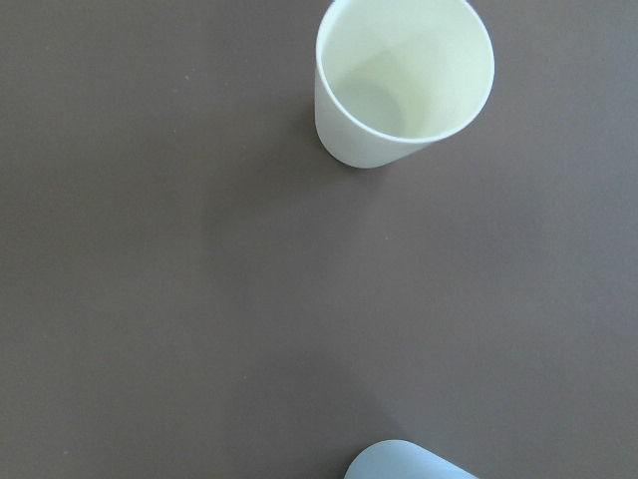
Query: How far is the spot at pixel (247, 262) from me, looking through this camera (cm)? Reply in plain English.
Result: Seen from the camera, the spot at pixel (247, 262) lies at a depth of 25.7 centimetres.
Query: camera to the spot at pixel (521, 278) distance pls
Report lengths in cm. Reply in plain English.
Result: The spot at pixel (521, 278) is at a depth of 28.0 centimetres.
Query: Give the depth of the spot at pixel (8, 64) relative to the camera. Report lengths in cm. Reply in plain English.
Result: The spot at pixel (8, 64) sits 24.9 centimetres from the camera.
Query: Check: the spot at pixel (365, 429) nearer than 10 centimetres to camera?
Result: No
Query: i need the depth for the spot at pixel (388, 182)
Report lengths in cm. Reply in plain English.
Result: The distance between the camera and the spot at pixel (388, 182) comes out to 27.4 centimetres.
